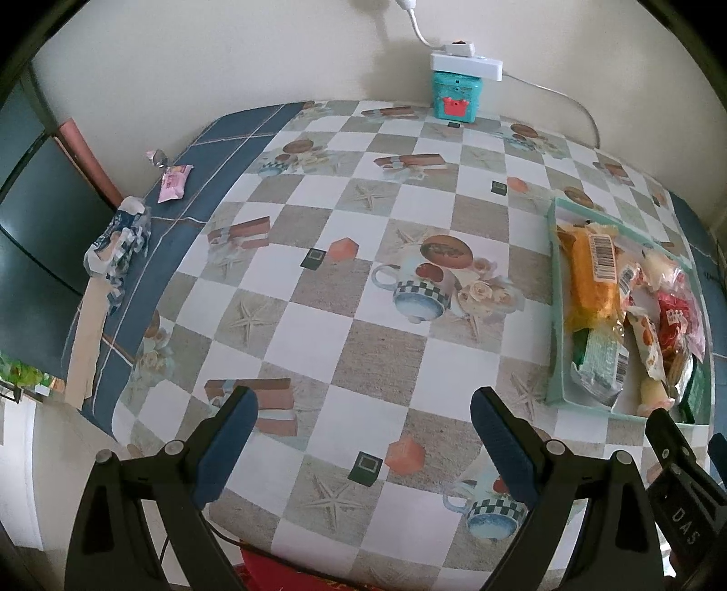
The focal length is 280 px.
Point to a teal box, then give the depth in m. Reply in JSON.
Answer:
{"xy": [456, 98], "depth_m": 0.336}

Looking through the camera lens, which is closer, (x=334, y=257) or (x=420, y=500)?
(x=420, y=500)

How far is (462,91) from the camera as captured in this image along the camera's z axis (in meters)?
0.318

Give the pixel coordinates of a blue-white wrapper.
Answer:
(118, 241)

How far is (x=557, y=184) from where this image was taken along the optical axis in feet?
0.971

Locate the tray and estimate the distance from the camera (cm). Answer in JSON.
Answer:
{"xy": [555, 318], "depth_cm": 21.3}

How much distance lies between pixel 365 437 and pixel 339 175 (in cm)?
31.2

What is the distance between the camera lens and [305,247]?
0.955 feet

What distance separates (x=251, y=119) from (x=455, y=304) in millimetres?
590

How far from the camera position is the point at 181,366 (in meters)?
0.250

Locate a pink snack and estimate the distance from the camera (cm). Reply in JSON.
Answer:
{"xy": [173, 182], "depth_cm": 36.2}

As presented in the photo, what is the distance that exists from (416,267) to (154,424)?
326mm

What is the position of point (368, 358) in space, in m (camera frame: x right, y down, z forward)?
(0.005, 0.039, 0.232)

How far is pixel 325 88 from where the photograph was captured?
44.2 cm

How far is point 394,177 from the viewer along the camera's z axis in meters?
0.324

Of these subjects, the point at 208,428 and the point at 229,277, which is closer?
the point at 208,428

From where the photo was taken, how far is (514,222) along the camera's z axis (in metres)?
0.275

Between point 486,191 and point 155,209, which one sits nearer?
point 486,191

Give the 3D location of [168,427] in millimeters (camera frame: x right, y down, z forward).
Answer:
(-202, 119, 221)

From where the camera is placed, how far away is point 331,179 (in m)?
0.336

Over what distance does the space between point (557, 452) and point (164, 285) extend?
16.01 inches
